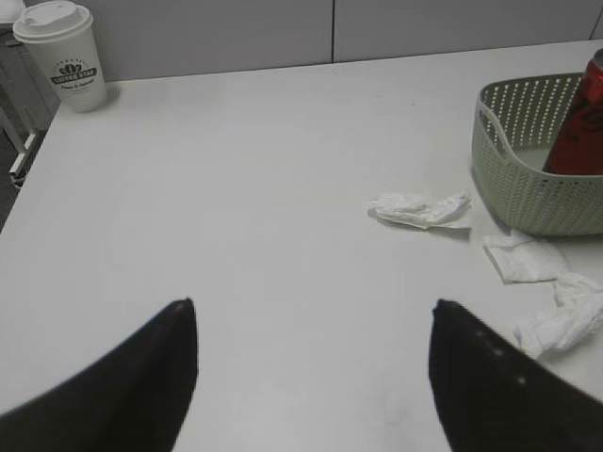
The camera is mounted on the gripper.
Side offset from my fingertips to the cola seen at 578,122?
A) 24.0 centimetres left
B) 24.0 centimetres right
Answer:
B)
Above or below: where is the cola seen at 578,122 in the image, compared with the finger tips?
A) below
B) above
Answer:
B)
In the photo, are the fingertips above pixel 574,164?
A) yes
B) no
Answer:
B)
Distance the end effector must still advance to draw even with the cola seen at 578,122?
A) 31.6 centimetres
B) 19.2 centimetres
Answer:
A)
